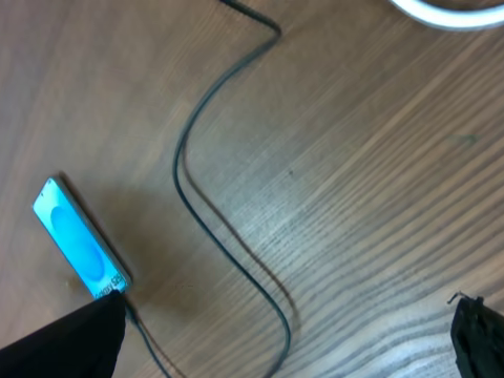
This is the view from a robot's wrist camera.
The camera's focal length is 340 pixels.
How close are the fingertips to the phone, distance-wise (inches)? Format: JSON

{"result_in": 14.0}

